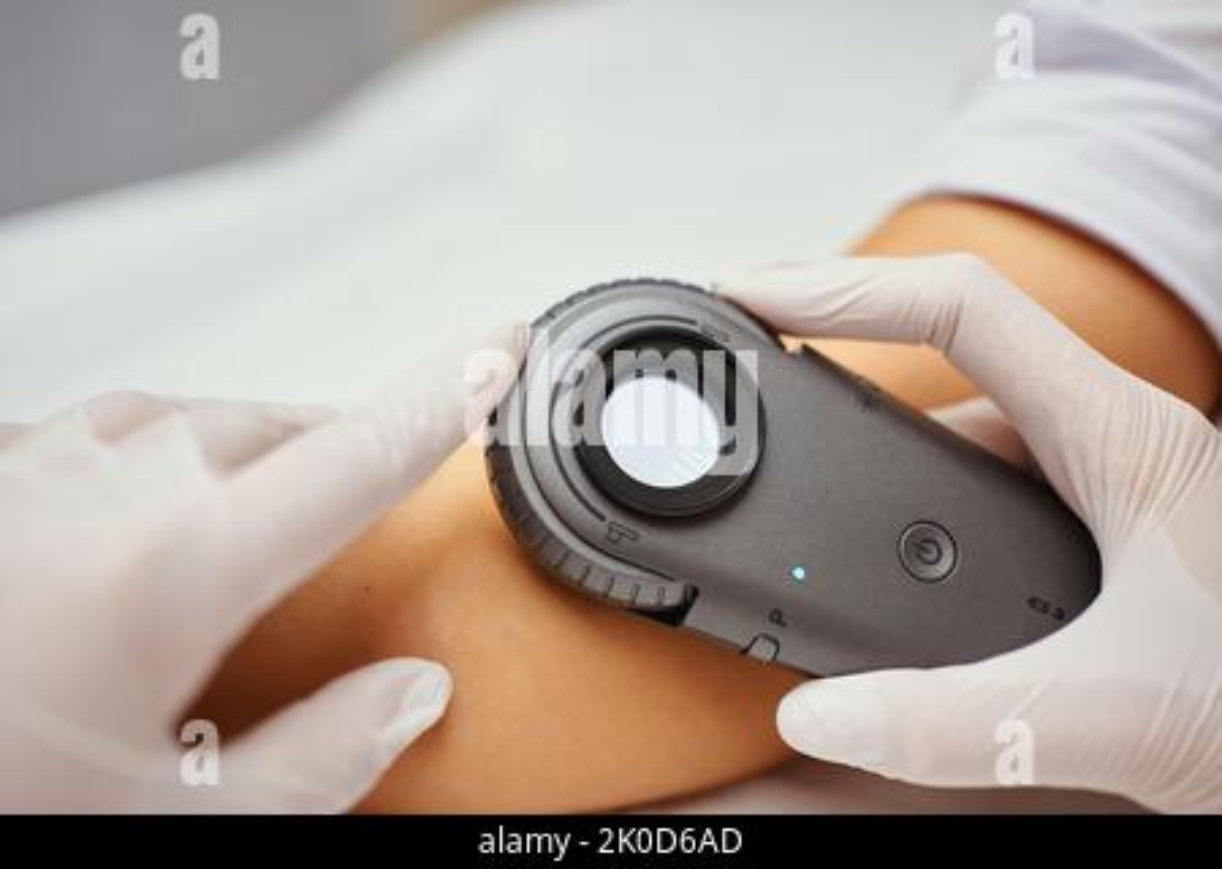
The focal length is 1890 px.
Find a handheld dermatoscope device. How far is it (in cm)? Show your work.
Pixel: (769, 492)
Opposite edges: (509, 395), (1079, 612)
Size in pixels = √((1079 − 509)² + (612 − 395)²) = 610 px
True size ≈ 11.2 cm
Distance from the camera = focal length × true size ÷ size in pixels = 1890 × 11.2 ÷ 610 = 34.7 cm
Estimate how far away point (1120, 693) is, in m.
0.358
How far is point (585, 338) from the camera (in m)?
0.347
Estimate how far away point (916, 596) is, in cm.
34.9
